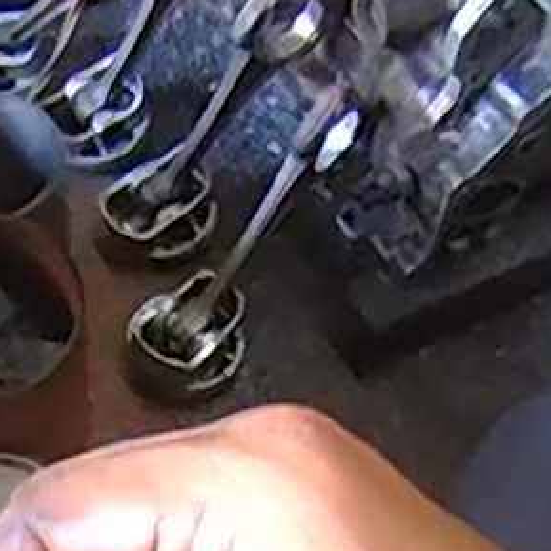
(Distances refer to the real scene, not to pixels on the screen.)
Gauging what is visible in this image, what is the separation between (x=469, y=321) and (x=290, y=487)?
2.026ft

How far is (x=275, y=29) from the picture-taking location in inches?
30.43

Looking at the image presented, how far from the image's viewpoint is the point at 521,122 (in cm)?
67.4

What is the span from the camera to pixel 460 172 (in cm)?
69.3

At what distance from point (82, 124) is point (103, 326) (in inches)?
5.59

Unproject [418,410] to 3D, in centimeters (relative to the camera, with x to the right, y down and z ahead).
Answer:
(9.3, 8.9, 79.7)

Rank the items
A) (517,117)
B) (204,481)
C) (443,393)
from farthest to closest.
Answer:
1. (443,393)
2. (517,117)
3. (204,481)

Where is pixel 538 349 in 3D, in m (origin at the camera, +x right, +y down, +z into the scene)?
(0.172, 0.050, 0.810)

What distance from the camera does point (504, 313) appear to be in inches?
31.56

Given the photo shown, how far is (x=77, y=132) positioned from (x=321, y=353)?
0.748 ft

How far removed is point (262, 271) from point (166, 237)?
7.0cm

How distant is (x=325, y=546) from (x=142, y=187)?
25.25 inches

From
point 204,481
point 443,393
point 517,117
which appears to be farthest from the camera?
point 443,393

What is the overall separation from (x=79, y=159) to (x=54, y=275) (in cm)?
25.2

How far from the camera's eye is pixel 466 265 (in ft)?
2.549

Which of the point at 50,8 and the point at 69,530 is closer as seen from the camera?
the point at 69,530

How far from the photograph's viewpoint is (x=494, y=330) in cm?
79.9

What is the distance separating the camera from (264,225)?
0.756 meters

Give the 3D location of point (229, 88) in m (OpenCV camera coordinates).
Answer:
(-0.029, -0.116, 0.768)

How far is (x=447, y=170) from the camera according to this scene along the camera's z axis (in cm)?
69.3

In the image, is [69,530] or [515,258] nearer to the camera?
[69,530]

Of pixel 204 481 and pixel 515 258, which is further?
pixel 515 258

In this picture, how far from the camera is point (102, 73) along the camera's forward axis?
84.0 centimetres
